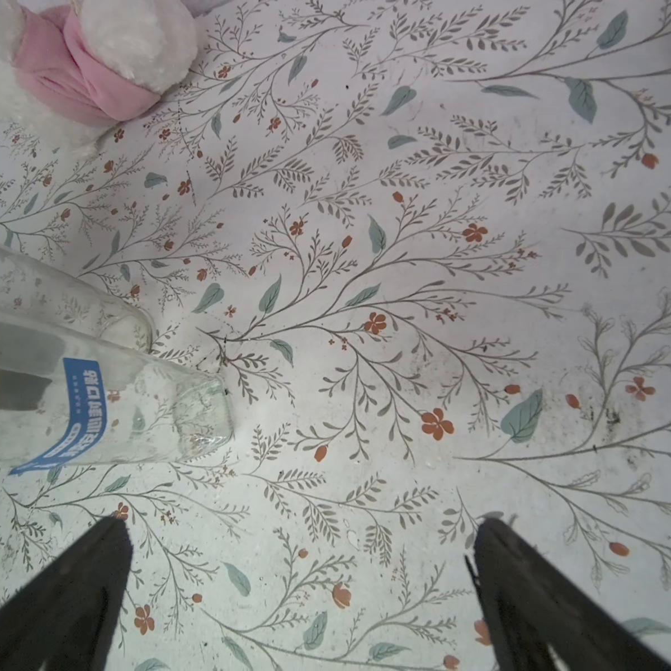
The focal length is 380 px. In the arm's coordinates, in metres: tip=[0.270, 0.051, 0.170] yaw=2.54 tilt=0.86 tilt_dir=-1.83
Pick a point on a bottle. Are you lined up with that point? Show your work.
Bottle: pixel (2, 394)
Where the gripper would land, going straight down: (396, 498)
Offset right in the picture ~ -0.134 m
Offset up in the picture ~ 0.041 m
Picture right, in the arm's axes = (cos(yaw), sin(yaw)) = (cos(2.54), sin(2.54)) = (-0.824, 0.566)
Picture up, in the arm's axes = (-sin(yaw), cos(yaw)) = (-0.566, -0.824)
Move = offset right * picture right + offset up * picture up = -0.134 * (-0.824, 0.566) + 0.041 * (-0.566, -0.824) = (0.087, -0.110) m
Goal = tip + move = (0.270, 0.051) + (0.087, -0.110) = (0.357, -0.059) m
Length of the move = sqrt(0.087**2 + (-0.110)**2) = 0.140 m
Lined up (within 0.02 m)? 0.140 >= 0.02, so no
